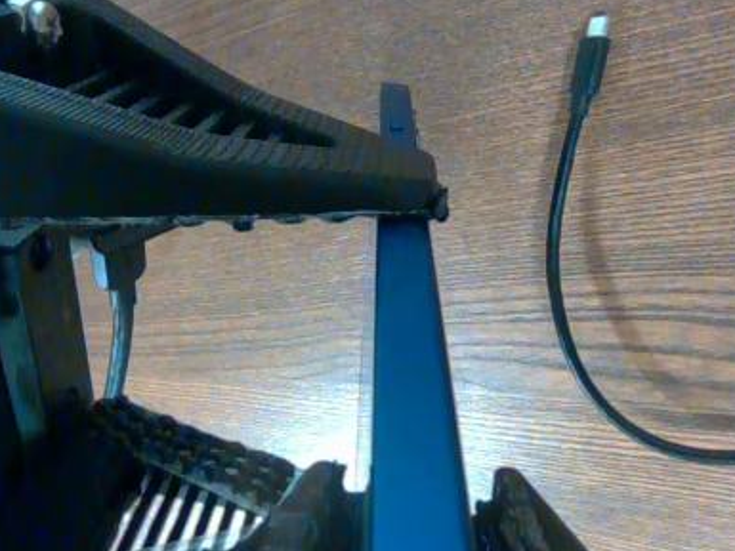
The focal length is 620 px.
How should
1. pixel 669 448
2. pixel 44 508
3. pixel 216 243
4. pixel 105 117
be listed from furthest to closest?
pixel 216 243, pixel 669 448, pixel 44 508, pixel 105 117

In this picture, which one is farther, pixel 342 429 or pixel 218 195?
pixel 342 429

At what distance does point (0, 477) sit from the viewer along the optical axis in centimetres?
12.8

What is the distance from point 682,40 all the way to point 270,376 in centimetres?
24.3

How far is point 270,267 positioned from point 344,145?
0.763 feet

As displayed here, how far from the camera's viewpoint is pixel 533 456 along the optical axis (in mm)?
240

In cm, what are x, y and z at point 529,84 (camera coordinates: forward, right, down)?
(22.1, 5.9, -7.0)

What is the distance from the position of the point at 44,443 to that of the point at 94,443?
0.039 ft

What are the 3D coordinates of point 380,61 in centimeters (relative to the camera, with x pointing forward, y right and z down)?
(26.0, 0.6, -9.0)

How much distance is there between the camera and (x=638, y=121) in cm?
19.9

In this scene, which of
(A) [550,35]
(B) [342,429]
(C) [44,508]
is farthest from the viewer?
(B) [342,429]

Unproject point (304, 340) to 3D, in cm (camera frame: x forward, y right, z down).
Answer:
(31.1, -3.0, 3.2)

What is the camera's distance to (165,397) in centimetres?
39.2

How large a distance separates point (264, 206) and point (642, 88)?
0.539ft

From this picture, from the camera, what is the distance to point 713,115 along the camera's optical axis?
0.184m

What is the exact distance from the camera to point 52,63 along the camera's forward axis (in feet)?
0.313

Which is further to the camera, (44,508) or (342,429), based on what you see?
(342,429)

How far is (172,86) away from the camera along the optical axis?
0.099 meters

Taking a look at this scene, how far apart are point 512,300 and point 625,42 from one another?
0.327ft

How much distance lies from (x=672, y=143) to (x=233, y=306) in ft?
0.764

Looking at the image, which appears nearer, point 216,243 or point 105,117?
point 105,117

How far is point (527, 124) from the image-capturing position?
0.223 meters

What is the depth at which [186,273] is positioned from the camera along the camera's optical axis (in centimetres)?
36.1
